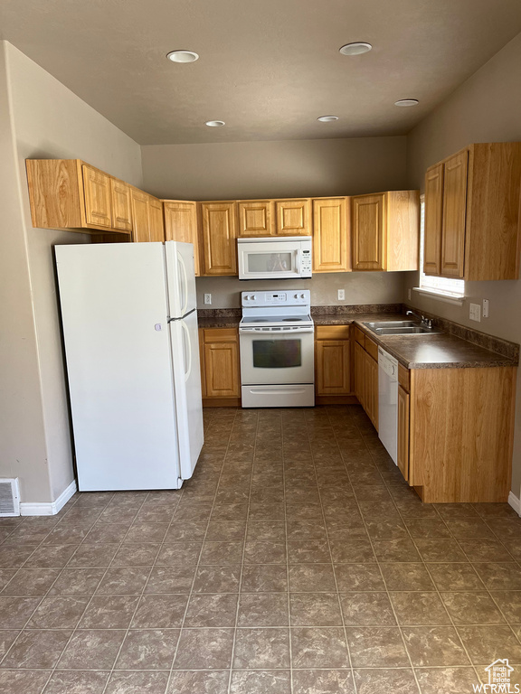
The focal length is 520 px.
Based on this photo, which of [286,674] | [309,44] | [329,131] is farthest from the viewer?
[329,131]

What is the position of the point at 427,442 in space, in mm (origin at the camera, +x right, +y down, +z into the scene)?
(1005, 575, 3127)

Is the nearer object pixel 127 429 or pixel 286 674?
pixel 286 674

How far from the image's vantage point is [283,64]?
3.23 m

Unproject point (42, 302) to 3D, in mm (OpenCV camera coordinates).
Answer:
(-1320, -272, 3150)

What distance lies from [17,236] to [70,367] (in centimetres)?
88

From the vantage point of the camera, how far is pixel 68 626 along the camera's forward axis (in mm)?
2195

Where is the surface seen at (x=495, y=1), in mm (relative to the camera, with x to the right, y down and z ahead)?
(1108, -1633, 2449)

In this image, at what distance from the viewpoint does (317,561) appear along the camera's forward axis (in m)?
2.60

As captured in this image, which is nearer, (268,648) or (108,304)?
(268,648)

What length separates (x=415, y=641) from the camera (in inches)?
80.0

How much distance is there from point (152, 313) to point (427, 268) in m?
2.03

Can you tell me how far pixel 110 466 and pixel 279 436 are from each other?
155 cm

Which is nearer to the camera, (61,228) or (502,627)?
(502,627)

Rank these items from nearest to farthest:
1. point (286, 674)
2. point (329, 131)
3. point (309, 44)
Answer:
1. point (286, 674)
2. point (309, 44)
3. point (329, 131)

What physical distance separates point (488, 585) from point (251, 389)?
3175 mm

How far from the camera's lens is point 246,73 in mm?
3365

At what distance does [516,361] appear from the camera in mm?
2979

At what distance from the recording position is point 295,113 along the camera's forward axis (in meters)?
4.39

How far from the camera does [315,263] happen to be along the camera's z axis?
534 cm

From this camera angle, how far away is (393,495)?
3299 millimetres

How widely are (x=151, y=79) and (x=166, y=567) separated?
299 cm

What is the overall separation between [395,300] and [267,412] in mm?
1908
